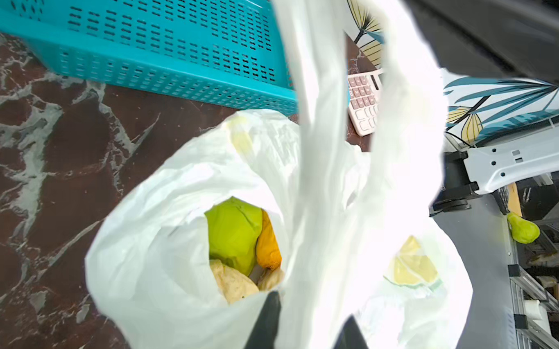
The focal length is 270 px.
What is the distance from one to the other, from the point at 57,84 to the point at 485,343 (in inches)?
31.89

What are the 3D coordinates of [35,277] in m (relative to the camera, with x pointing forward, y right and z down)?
(0.244, -0.190, 0.074)

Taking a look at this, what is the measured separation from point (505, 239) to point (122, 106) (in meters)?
0.976

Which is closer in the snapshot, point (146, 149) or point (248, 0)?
point (146, 149)

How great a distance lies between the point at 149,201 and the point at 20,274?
0.603 ft

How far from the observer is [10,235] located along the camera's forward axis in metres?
0.242

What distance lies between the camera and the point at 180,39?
0.359m

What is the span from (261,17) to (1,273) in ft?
1.394

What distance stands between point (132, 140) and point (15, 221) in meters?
0.106

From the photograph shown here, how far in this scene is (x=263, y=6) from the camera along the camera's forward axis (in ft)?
1.493

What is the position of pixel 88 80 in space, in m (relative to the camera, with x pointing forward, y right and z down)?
(0.294, -0.194, -0.092)

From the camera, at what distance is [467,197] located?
399 millimetres

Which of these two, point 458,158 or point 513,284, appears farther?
point 513,284

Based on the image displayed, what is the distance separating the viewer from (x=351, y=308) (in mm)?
80

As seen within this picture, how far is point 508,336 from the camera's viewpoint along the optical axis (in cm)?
62.3

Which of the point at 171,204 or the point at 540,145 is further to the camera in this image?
the point at 540,145

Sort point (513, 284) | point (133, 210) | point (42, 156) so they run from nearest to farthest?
1. point (133, 210)
2. point (42, 156)
3. point (513, 284)

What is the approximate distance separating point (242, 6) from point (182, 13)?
110 millimetres

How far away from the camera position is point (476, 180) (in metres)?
0.385

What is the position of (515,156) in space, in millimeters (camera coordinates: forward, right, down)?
(348, 324, -23)

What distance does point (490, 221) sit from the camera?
2.417ft

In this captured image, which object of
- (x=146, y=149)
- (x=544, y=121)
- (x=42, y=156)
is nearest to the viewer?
(x=42, y=156)

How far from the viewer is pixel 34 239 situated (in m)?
0.248
